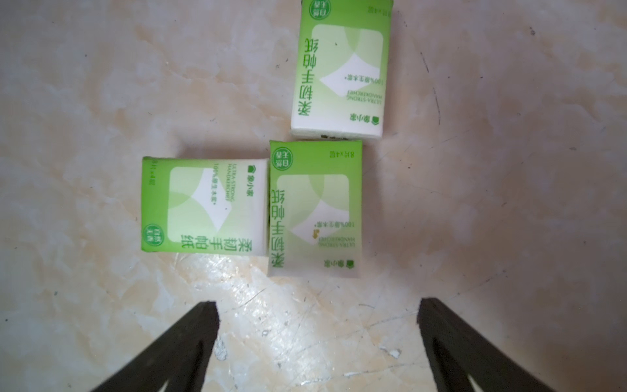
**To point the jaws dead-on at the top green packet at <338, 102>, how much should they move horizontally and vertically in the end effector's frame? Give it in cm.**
Right 1.3 centimeters; up 7.5 centimeters

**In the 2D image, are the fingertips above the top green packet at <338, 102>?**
No

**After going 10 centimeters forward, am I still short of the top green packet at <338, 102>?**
No

